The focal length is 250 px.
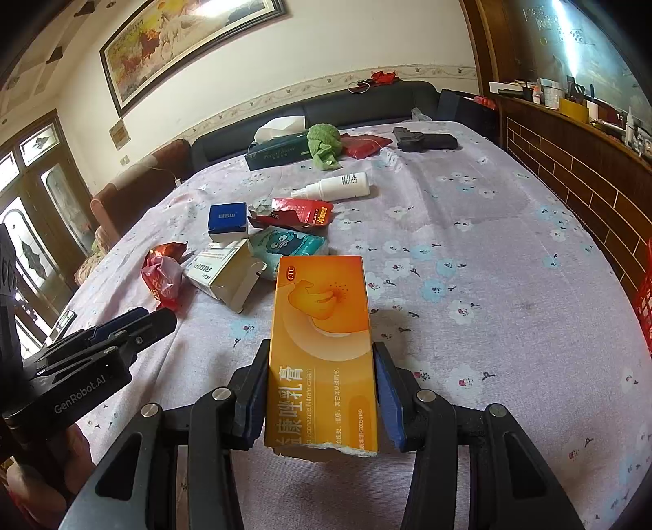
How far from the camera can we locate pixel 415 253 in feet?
0.65

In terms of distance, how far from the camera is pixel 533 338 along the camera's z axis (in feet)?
0.38

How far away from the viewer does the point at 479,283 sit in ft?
0.52

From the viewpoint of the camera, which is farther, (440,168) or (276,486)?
(440,168)

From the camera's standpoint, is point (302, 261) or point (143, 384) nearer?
point (302, 261)

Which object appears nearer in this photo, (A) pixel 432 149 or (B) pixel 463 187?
(B) pixel 463 187

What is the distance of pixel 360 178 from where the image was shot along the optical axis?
276mm

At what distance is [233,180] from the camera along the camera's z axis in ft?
1.67

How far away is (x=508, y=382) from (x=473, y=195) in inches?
8.85

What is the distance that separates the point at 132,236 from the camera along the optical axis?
477mm

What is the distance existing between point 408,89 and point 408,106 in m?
0.14

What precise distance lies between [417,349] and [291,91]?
1.85 meters

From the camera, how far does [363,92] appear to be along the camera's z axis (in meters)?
1.16

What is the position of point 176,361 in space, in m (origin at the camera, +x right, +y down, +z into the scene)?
(-0.122, 0.067, 0.177)

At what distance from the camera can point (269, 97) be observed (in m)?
1.41

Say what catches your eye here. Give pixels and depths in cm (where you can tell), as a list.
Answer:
- orange medicine box (322,338): 10.9 cm
- brick-faced counter (579,179)

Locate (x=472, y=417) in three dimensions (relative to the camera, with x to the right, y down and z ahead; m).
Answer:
(0.053, 0.047, 0.066)

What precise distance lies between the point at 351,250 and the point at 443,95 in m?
1.30
